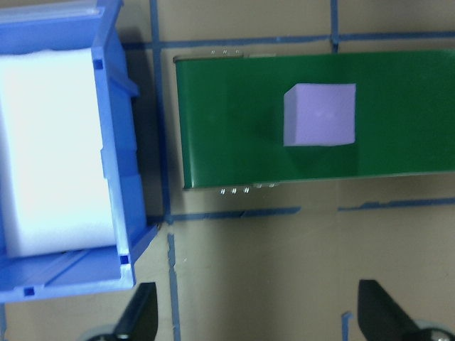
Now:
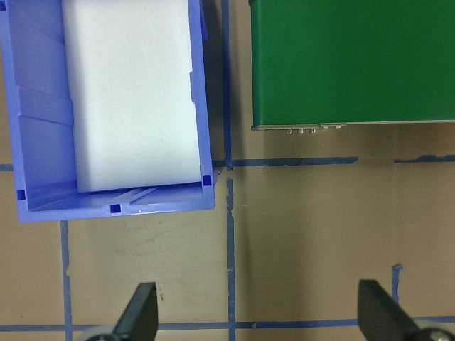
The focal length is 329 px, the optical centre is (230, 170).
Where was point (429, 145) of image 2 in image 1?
[372, 192]
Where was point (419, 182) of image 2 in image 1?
[363, 230]
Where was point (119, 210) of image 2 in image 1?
[33, 293]
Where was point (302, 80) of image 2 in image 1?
[231, 140]
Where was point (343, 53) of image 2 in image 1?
[272, 111]
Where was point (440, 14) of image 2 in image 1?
[369, 68]
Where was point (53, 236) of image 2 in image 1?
out of view
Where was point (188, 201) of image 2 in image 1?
[106, 282]
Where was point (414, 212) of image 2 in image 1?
[360, 260]
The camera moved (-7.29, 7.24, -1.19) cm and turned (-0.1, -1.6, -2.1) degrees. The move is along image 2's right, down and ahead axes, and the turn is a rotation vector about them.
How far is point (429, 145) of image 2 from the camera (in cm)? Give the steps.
Match in image 1: (372, 192)
Lens distortion: small
With the camera's turn undone = (372, 192) rotated by (0.1, 1.6, 2.1) degrees = (382, 197)
Disparity in y = 197 - 145 = 52 px
Pixels from centre = 197 - 170 = 27 px
Depth = (focal length * move down - pixels from centre * move ahead) / disparity = (329 * 7.24 - 27 * (-1.19)) / 52 = (2381.96 - (-32.13)) / 52 = 2414.09 / 52 = 46.4 cm
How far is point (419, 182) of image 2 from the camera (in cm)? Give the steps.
Match in image 1: (363, 230)
Lens distortion: small
With the camera's turn undone = (363, 230) rotated by (0.1, 1.6, 2.1) degrees = (371, 235)
Disparity in y = 235 - 182 = 53 px
Pixels from centre = 235 - 170 = 65 px
Depth = (focal length * move down - pixels from centre * move ahead) / disparity = (329 * 7.24 - 65 * (-1.19)) / 53 = (2381.96 - (-77.35)) / 53 = 2459.31 / 53 = 46.4 cm
